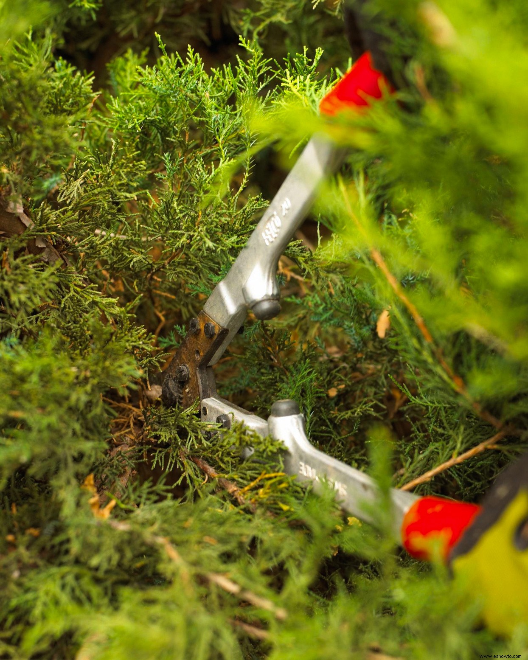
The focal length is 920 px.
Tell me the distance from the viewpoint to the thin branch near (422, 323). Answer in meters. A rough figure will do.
0.62 m
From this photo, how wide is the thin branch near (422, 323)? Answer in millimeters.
5 mm
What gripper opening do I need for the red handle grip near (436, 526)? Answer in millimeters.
40 mm
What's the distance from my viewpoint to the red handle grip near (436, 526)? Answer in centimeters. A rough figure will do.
58 cm
